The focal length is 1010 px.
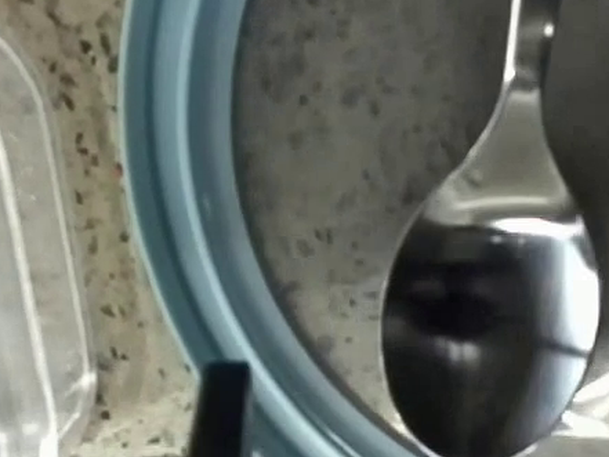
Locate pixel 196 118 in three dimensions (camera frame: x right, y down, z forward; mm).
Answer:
(-21, -21, 197)

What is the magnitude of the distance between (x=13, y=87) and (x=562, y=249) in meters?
0.118

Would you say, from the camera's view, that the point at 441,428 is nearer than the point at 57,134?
Yes

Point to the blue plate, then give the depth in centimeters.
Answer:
(184, 162), 19.5 centimeters

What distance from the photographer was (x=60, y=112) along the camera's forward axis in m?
0.215

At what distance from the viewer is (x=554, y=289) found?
182mm

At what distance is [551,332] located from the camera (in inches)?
7.17

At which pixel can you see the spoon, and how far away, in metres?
(510, 203), 0.186 metres

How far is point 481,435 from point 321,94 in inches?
2.83

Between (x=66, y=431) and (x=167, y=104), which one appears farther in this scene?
(x=66, y=431)

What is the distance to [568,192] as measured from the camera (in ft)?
0.608

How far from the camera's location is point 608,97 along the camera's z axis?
0.610 feet

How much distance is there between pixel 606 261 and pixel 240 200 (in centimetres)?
7.2

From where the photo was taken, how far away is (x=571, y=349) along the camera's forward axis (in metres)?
0.182

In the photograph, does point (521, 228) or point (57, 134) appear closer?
point (521, 228)

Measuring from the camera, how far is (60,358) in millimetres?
224

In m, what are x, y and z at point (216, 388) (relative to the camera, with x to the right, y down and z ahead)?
(-0.013, 0.023, 0.146)

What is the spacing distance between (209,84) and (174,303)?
42 mm

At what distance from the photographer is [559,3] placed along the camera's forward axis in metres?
0.185
